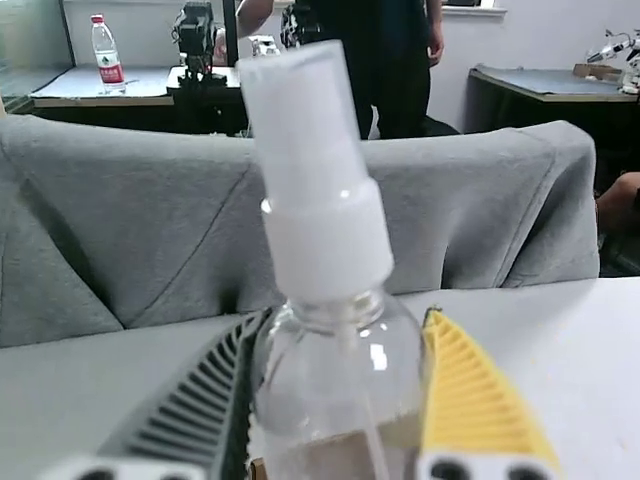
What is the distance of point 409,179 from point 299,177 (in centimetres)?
27.6

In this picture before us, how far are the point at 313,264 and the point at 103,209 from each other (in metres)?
0.268

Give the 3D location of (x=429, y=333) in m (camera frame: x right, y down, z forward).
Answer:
(0.026, 0.022, 0.109)

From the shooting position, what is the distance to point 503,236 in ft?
1.347

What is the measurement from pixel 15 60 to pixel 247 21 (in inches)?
23.73

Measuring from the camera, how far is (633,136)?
1.544 metres

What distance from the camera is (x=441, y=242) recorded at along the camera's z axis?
406 millimetres

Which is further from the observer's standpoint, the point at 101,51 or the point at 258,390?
the point at 101,51

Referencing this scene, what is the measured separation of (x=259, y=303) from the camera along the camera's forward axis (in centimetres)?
40.7

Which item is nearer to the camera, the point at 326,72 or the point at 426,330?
the point at 326,72

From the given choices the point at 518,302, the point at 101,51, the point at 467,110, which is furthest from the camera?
the point at 467,110

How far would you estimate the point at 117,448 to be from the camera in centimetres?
7.8

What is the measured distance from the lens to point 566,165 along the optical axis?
1.232ft

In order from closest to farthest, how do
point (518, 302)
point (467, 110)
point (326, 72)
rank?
point (326, 72) → point (518, 302) → point (467, 110)

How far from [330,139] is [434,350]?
0.175ft

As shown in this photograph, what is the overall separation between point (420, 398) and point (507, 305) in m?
0.408

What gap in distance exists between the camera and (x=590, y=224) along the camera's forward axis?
16.91 inches

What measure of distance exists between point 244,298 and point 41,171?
184 millimetres

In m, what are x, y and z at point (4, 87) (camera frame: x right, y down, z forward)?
(-0.764, -0.372, 1.087)

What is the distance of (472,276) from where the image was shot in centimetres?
45.1

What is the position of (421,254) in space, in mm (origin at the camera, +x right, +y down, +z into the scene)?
(91, 12, 408)

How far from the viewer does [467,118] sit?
2017 mm
